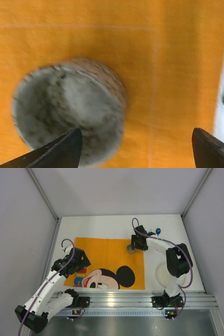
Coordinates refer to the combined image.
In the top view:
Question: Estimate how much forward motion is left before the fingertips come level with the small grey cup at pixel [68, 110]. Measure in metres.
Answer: About 0.028 m.

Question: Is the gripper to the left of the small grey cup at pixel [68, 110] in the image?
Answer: No

